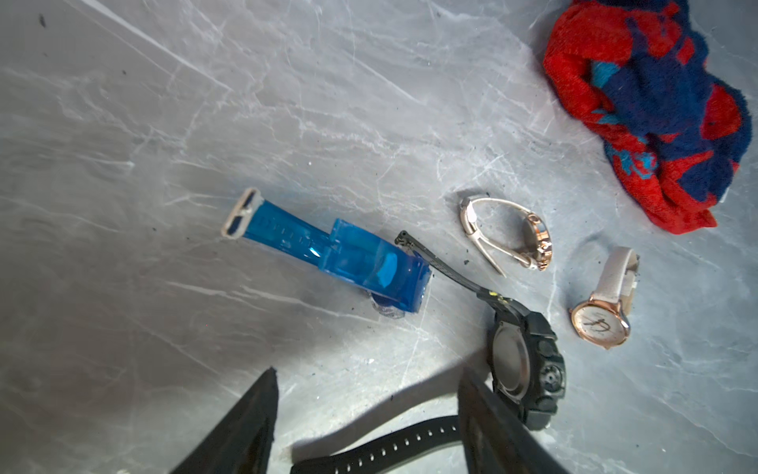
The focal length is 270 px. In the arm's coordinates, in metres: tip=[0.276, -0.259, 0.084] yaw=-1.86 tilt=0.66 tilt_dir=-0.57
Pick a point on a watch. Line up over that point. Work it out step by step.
Watch: at (598, 315)
Going straight down, the gripper lands at: (346, 340)
Offset right in the image ≈ 0.166 m
Offset up in the image ≈ 0.012 m
Image right, in the arm's axes = (cos(yaw), sin(yaw)) = (cos(-1.86), sin(-1.86)) = (-0.285, -0.958)
Image up, in the arm's axes = (-sin(yaw), cos(yaw)) = (0.958, -0.285)
Move = offset right · image right + offset up · image up = 0.166 · (-0.285, -0.958) + 0.012 · (0.958, -0.285) = (-0.036, -0.162) m
New position = tip + move = (0.276, -0.259) + (-0.036, -0.162) = (0.240, -0.421) m
Length of the move = √((-0.036)² + (-0.162)²) = 0.166 m
Lined up before moving (within 0.02 m)? 0.166 ≥ 0.02, so no
